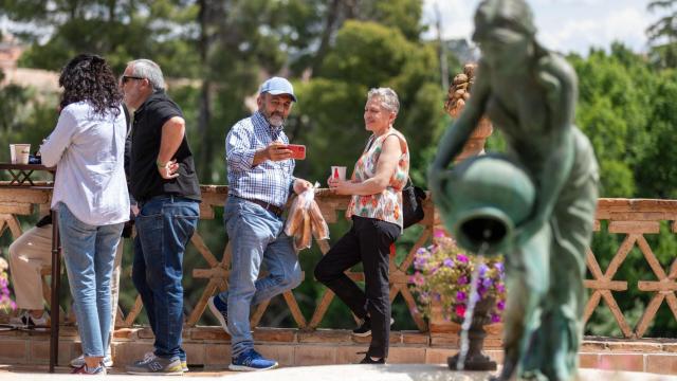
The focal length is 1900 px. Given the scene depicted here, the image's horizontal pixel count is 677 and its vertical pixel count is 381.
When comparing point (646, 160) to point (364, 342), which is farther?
point (646, 160)

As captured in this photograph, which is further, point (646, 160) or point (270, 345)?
point (646, 160)

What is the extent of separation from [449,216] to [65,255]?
4.04 metres

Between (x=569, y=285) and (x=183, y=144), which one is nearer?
(x=569, y=285)

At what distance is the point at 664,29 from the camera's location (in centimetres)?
5936

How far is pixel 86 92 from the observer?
449 inches

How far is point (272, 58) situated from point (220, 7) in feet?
8.22

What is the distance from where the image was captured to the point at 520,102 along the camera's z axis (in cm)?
817

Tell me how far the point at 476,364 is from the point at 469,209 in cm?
221

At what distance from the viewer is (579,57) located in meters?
54.6

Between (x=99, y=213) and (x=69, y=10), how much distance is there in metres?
41.6

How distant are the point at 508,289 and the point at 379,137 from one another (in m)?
3.84

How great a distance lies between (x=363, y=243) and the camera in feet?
39.4

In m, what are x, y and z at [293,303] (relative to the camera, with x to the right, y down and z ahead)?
(-0.32, 0.79, 13.40)

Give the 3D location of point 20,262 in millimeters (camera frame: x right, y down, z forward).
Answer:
(-2098, 478, 12569)

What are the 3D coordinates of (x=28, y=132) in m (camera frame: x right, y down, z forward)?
(-7.82, -1.45, 47.95)

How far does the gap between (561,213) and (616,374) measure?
1058 millimetres

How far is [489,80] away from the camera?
8319 mm

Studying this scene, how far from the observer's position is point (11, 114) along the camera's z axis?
52998 mm

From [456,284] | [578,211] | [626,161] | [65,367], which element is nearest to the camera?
[578,211]

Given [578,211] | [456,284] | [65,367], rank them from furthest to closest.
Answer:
1. [65,367]
2. [456,284]
3. [578,211]

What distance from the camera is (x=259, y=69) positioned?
58.3m

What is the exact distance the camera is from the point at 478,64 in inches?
333
